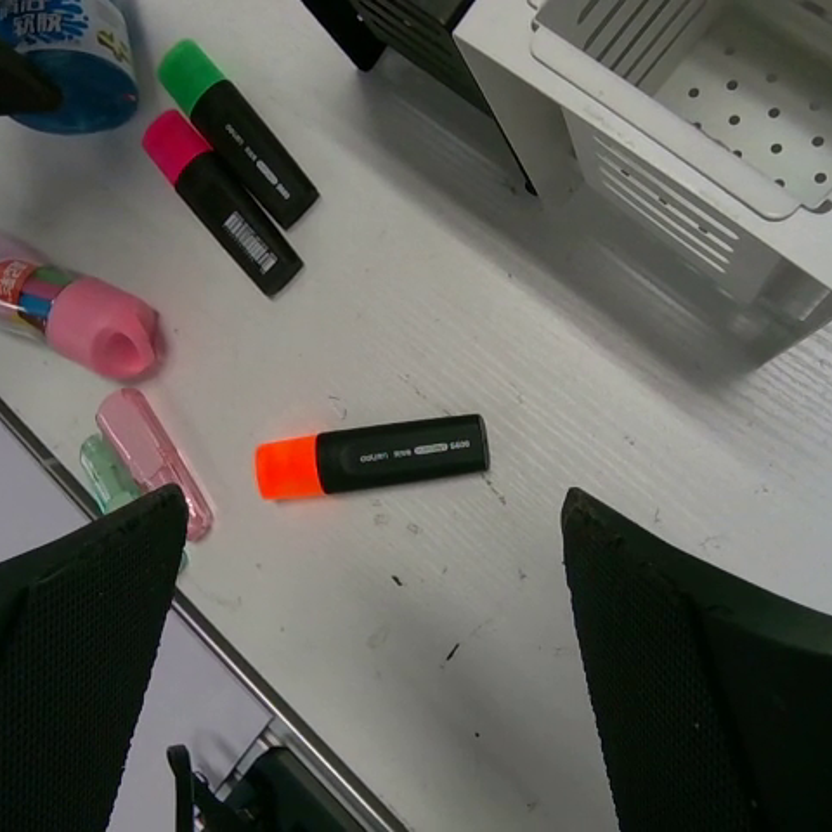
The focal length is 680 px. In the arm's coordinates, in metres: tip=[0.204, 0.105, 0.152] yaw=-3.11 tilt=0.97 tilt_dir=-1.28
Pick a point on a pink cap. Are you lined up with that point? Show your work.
Pink cap: pixel (101, 328)
Going straight down, the gripper lands at: (505, 477)
Gap right in the picture ≈ -0.178 m
Gap up in the picture ≈ 0.066 m
Picture right, in the arm's axes = (cos(yaw), sin(yaw)) = (cos(-3.11), sin(-3.11)) = (-1.000, -0.032)
Picture up, in the arm's axes = (-sin(yaw), cos(yaw)) = (0.032, -1.000)
Move = gap right * picture right + gap up * picture up = -0.178 * (-1.000, -0.032) + 0.066 * (0.032, -1.000) = (0.180, -0.060) m
Target = tip + move = (0.204, 0.105) + (0.180, -0.060) = (0.384, 0.045) m
Length of the move = sqrt(0.180^2 + (-0.060)^2) = 0.190 m
Lined up (within 0.02 m)? 0.190 >= 0.02, so no
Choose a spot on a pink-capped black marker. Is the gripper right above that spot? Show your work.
Pink-capped black marker: pixel (229, 212)
Going straight down, the gripper lands at: (505, 477)
Gap right in the picture ≈ -0.125 m
Gap up in the picture ≈ 0.121 m
Picture right, in the arm's axes = (cos(yaw), sin(yaw)) = (cos(-3.11), sin(-3.11)) = (-1.000, -0.032)
Picture up, in the arm's axes = (-sin(yaw), cos(yaw)) = (0.032, -1.000)
Move = gap right * picture right + gap up * picture up = -0.125 * (-1.000, -0.032) + 0.121 * (0.032, -1.000) = (0.129, -0.117) m
Target = tip + move = (0.204, 0.105) + (0.129, -0.117) = (0.333, -0.012) m
Length of the move = sqrt(0.129^2 + (-0.117)^2) = 0.174 m
Lined up (within 0.02 m)? 0.174 >= 0.02, so no
